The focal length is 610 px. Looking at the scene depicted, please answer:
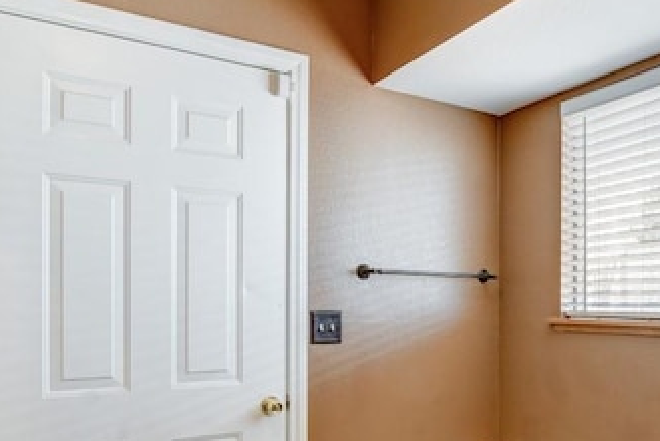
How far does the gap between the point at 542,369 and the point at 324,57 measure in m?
1.46

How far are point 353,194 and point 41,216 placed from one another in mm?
998

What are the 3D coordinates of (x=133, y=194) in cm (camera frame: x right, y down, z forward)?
(-58, -7, 196)

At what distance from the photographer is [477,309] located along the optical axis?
253cm

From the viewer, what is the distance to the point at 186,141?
206 cm

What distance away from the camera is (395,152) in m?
2.41

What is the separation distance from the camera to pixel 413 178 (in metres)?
2.43

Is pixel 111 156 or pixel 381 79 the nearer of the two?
pixel 111 156

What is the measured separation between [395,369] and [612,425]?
0.83m

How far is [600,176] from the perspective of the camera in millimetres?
2193

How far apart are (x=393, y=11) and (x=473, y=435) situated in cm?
171

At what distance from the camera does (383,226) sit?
7.67 feet

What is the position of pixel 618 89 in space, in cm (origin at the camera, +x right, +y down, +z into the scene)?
(102, -46, 211)

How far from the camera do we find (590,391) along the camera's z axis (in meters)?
2.08

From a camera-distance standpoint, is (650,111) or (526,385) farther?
(526,385)

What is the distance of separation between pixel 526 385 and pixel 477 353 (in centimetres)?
25

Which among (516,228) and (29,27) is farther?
(516,228)

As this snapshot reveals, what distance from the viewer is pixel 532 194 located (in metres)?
2.47

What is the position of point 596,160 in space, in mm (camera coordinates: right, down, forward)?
(1005, -226, 2218)

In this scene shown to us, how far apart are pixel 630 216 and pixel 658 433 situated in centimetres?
76

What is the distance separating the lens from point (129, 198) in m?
1.96
